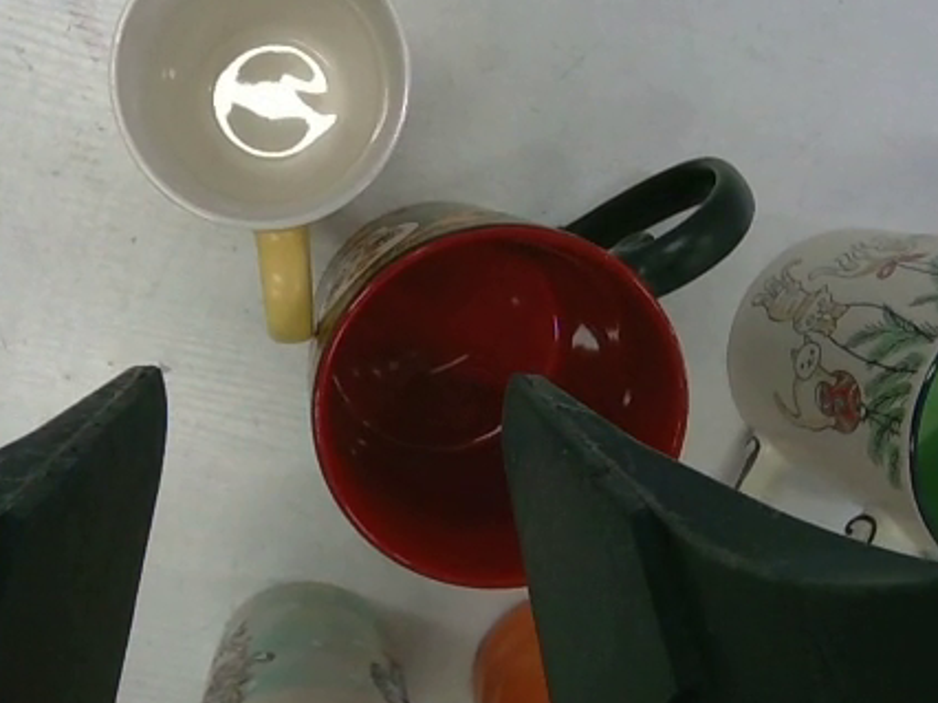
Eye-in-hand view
From the fingertips, how far forward (along the gripper axis) is the cream mug located at (258,62)? Around 19.0 cm to go.
tool tip to the yellow handle, distance please 10.0 cm away.
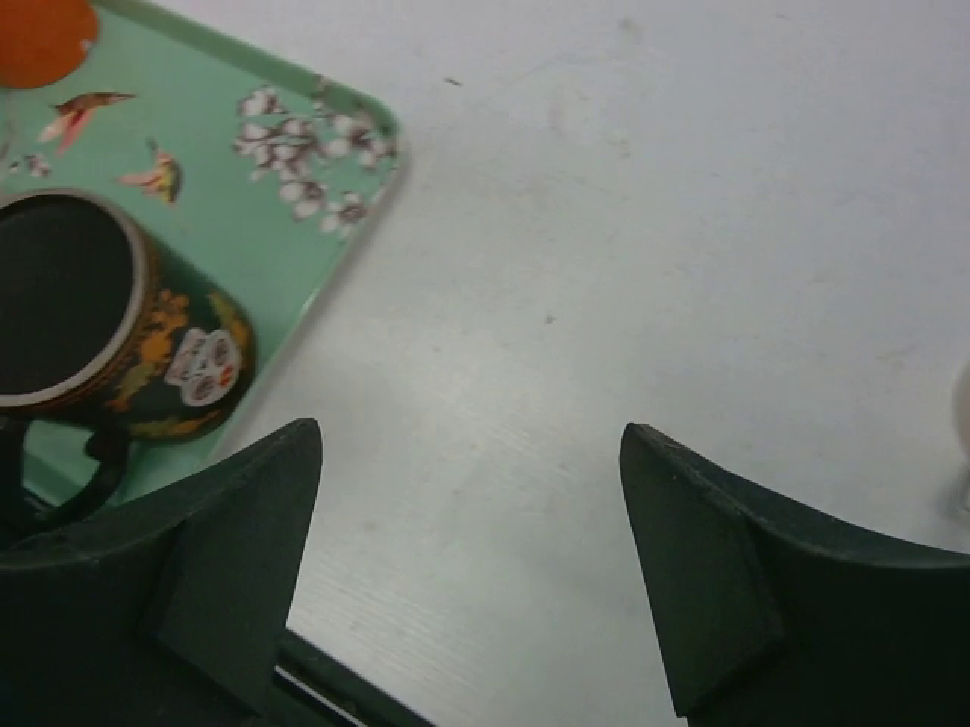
From the fingertips, how far forward (along the gripper axis) is the green tray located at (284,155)? Around 27.7 cm to go.
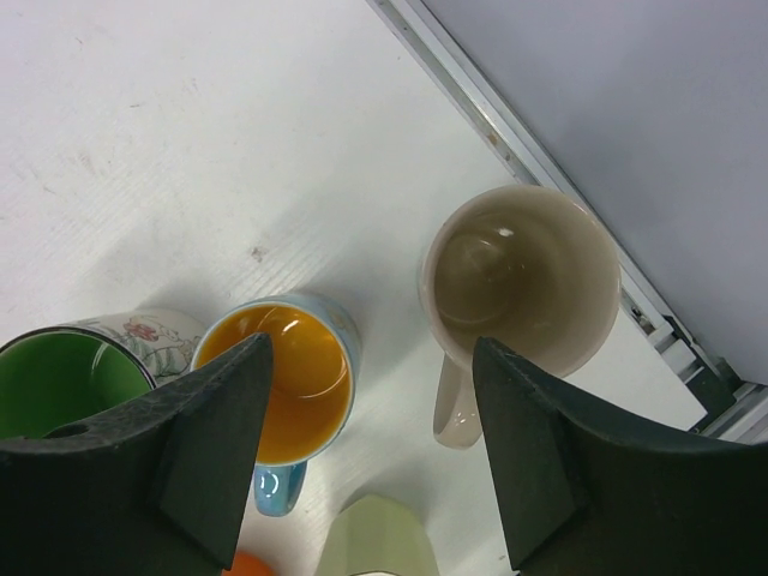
From the fingertips, how far forward (along the gripper axis) is the green mug located at (65,372)? Around 7.1 cm to go.
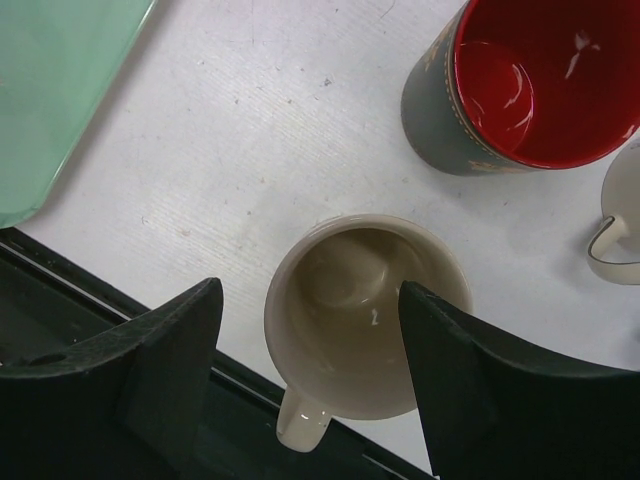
From the fingertips, how far forward (along the gripper axis) is the cream mug located at (334,304)? Around 7.2 cm to go.
